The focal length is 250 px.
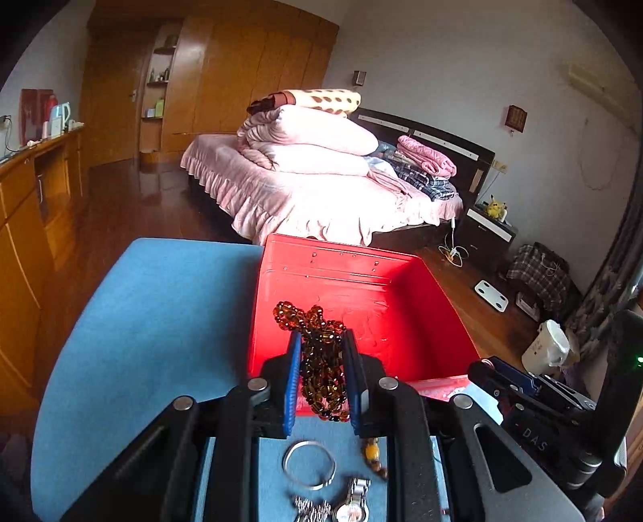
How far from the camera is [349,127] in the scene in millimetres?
1077

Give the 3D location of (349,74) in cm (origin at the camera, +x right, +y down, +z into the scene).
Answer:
(38.0, -278.8, 259.7)

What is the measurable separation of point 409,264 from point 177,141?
10.447 feet

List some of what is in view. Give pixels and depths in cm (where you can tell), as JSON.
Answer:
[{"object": "open red tin box", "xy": [362, 296], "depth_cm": 37.1}, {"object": "wristwatch", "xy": [354, 506]}, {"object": "silver bangle", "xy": [309, 462]}, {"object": "blue table", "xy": [152, 313], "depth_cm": 24.8}]

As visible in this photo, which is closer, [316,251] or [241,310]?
[241,310]

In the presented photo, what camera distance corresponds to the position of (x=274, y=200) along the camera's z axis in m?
0.90

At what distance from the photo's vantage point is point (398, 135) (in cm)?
238.9

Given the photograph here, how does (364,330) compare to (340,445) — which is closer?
(340,445)

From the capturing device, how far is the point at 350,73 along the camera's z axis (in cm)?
258.6

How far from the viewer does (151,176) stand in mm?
2043

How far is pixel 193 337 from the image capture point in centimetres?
24.2

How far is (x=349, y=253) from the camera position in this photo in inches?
14.32

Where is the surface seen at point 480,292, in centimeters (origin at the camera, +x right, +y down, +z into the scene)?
(112.2, 13.5, 148.9)

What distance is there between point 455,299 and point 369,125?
2360 millimetres

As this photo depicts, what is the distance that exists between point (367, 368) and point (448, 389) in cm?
19.0

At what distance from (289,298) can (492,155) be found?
2424 millimetres

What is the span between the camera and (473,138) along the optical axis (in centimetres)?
181.5

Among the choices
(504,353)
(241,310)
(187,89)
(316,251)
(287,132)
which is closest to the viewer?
(241,310)
